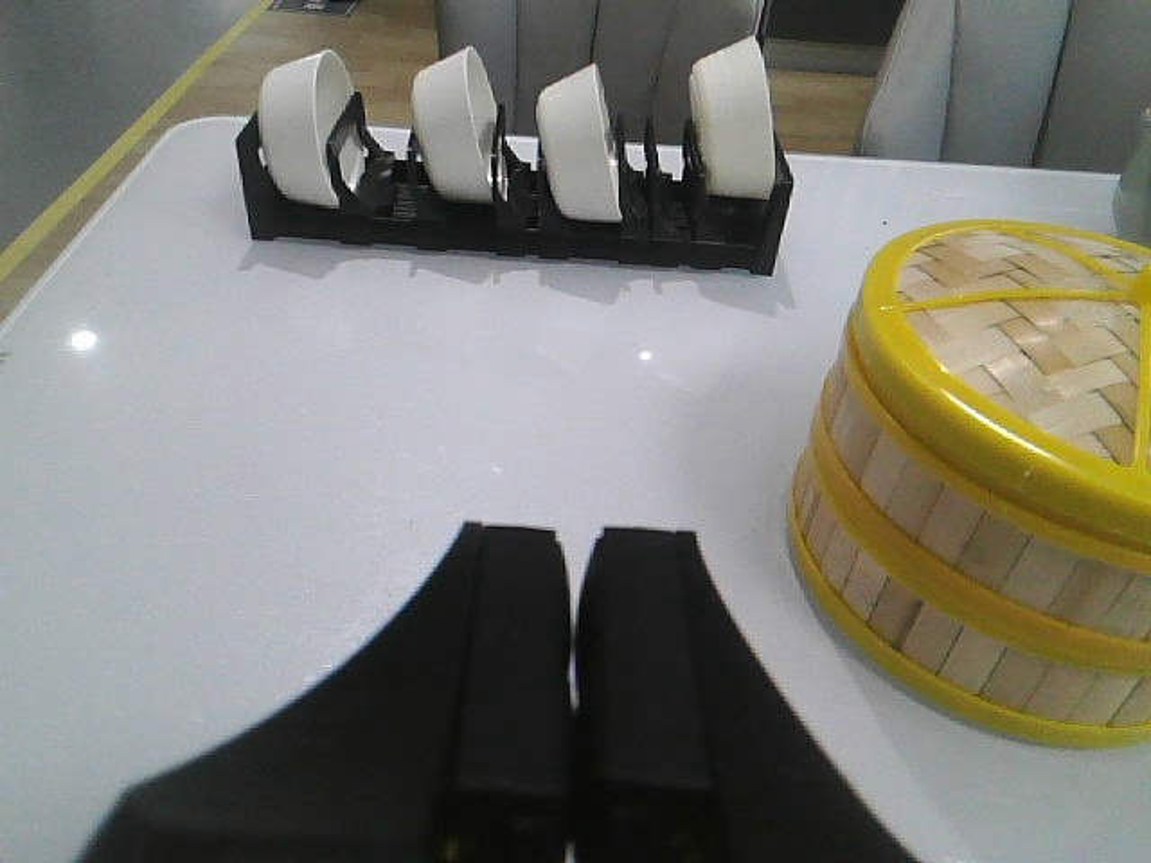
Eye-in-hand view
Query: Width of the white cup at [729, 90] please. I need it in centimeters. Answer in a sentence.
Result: I'd estimate 5.3 cm.
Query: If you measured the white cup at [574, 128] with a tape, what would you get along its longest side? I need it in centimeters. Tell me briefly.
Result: Roughly 10.5 cm at its longest.
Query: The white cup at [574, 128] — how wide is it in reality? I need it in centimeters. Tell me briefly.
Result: Close to 4.9 cm.
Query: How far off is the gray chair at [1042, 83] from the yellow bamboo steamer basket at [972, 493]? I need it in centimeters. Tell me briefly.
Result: About 84.4 cm.
